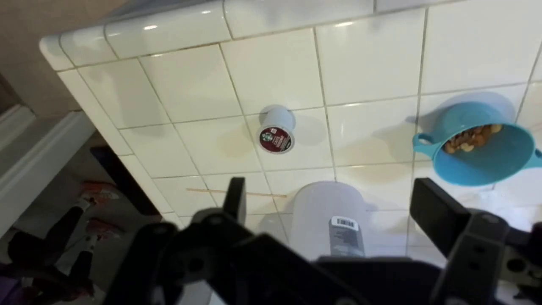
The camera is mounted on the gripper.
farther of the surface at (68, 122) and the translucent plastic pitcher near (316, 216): The surface at (68, 122).
